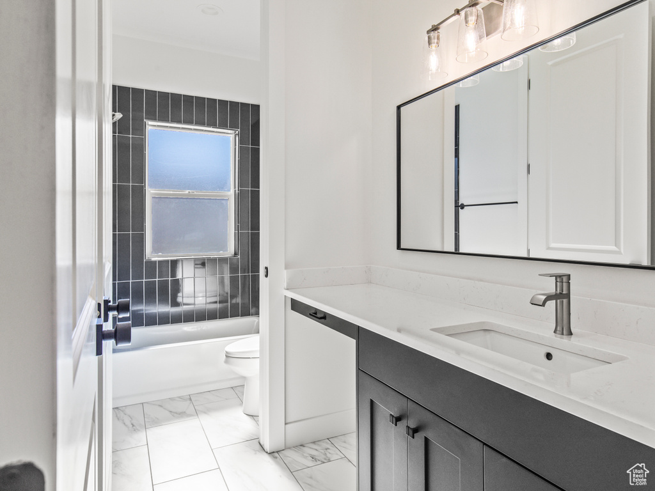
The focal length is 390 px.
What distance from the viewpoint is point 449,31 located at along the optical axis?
5.74 ft

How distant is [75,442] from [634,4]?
5.11ft

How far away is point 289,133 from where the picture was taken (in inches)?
82.9

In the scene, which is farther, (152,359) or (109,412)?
(152,359)

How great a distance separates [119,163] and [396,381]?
9.77 ft

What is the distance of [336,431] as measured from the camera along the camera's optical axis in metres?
2.25

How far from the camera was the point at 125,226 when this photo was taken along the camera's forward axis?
3271 mm

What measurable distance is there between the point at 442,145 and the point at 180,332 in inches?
106

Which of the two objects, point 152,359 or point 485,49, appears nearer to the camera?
point 485,49

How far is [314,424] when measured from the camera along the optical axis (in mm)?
2188

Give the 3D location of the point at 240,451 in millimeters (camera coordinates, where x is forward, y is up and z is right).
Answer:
(2098, -1098, -466)

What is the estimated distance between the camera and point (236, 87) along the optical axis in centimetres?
355

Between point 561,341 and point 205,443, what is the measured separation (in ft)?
6.21

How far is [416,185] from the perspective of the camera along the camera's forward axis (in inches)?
77.7

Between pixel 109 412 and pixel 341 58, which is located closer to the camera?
pixel 109 412

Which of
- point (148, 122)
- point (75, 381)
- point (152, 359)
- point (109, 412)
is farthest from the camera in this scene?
point (148, 122)

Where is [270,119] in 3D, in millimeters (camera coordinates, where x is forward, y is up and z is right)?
(2045, 657, -298)

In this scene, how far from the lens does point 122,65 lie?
10.3 feet

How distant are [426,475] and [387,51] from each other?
2.02 metres

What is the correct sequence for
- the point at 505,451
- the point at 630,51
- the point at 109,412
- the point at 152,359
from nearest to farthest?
the point at 505,451 → the point at 630,51 → the point at 109,412 → the point at 152,359

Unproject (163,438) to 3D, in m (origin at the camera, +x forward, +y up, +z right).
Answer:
(2.23, -1.10, -0.93)

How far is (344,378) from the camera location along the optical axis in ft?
7.47

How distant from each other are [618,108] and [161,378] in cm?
293
